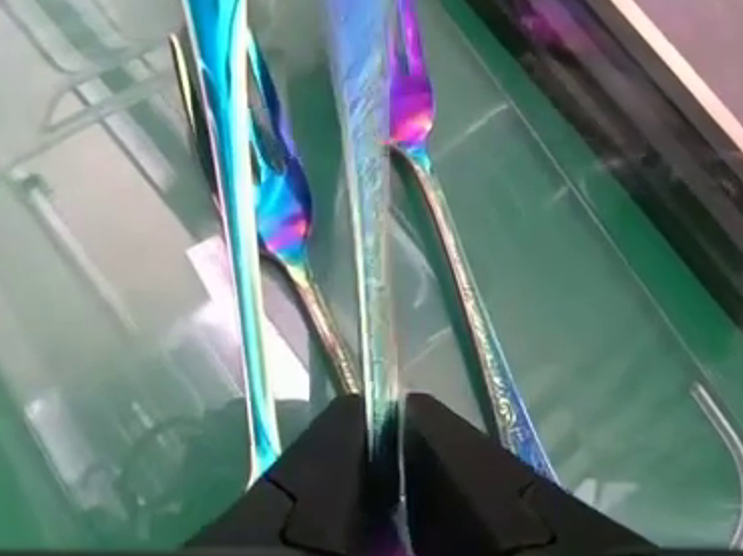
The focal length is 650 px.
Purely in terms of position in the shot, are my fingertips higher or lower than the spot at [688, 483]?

higher

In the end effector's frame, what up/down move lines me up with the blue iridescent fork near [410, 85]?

5.1 centimeters up

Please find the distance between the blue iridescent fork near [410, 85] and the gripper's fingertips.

10.1 centimeters

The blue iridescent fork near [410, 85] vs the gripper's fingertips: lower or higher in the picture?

higher

